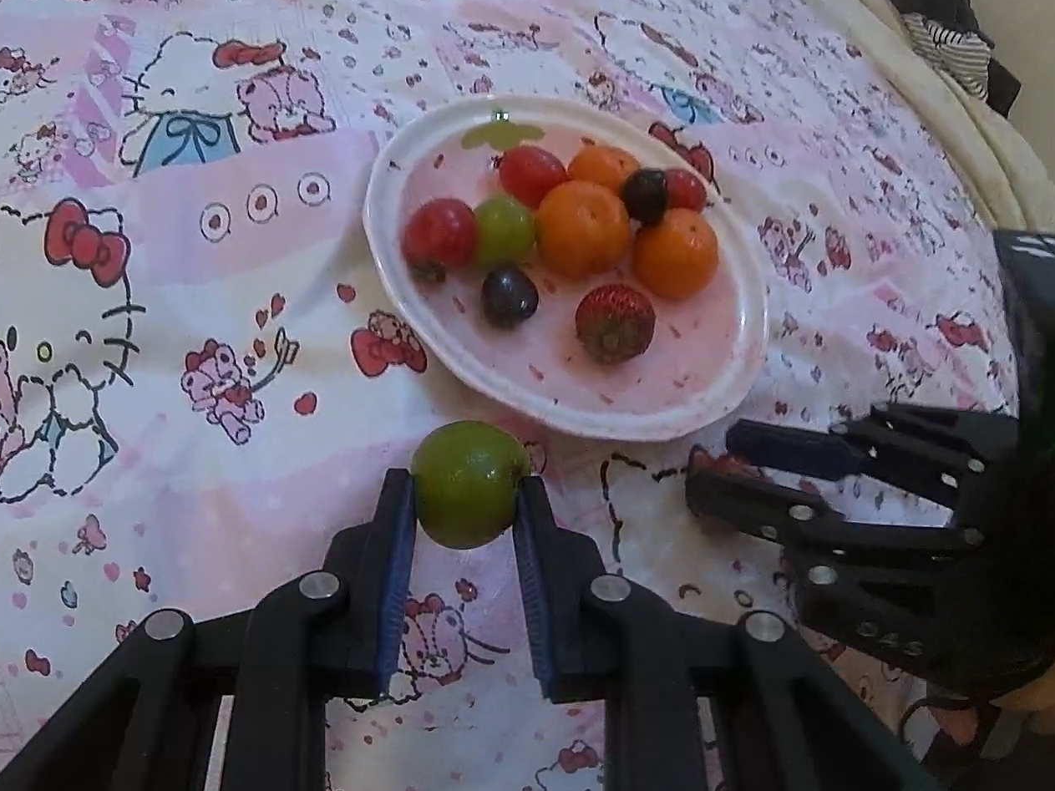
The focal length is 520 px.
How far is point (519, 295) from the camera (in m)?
0.207
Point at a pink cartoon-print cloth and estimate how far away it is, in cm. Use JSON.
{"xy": [117, 333], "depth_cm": 16.6}
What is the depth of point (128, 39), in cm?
21.8
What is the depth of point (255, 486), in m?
0.151
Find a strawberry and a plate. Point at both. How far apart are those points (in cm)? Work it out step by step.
Strawberry: at (614, 318), depth ≈ 19.9 cm
Plate: at (702, 363), depth ≈ 21.8 cm
Difference in the image plane ≈ 5.2 cm
Depth difference = 21.8 - 19.9 = 1.9 cm
Total distance = √(difference in the image plane² + depth difference²) = √(5.2² + 1.9²) = 5.5 cm
